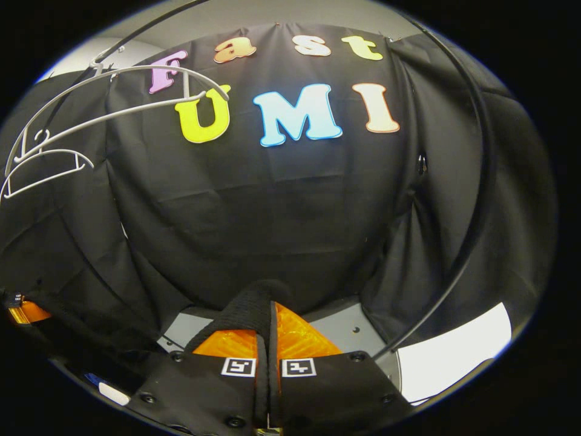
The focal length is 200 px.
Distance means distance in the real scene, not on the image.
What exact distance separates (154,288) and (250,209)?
2.912 ft

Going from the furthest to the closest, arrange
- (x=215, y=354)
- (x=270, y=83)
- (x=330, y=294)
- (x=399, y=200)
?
(x=330, y=294)
(x=399, y=200)
(x=270, y=83)
(x=215, y=354)

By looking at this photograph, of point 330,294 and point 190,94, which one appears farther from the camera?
point 330,294

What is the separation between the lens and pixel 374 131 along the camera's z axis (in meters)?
0.672

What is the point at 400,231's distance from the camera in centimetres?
84.6

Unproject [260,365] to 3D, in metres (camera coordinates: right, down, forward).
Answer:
(-0.011, 0.073, 0.061)

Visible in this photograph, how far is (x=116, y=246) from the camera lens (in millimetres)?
708

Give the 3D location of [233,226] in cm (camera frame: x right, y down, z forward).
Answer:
(-24.6, 4.3, 81.8)

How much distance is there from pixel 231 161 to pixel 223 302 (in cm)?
85.5

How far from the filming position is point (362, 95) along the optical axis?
2.065ft

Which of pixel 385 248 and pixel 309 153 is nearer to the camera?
pixel 309 153

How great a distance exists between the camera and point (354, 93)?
2.092 feet

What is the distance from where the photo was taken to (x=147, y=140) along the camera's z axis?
711mm

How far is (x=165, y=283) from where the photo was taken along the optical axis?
3.109ft

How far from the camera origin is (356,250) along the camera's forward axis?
2.819 ft

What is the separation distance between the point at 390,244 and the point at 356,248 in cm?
20.4

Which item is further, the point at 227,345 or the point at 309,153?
the point at 309,153

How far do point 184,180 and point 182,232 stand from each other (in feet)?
0.946

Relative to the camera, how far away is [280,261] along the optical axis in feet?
2.818

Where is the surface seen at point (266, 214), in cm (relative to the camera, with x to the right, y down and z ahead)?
(-9.9, -1.6, 80.0)

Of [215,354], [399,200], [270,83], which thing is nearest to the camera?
[215,354]

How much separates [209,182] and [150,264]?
68.6 cm

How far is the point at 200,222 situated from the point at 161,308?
0.814m
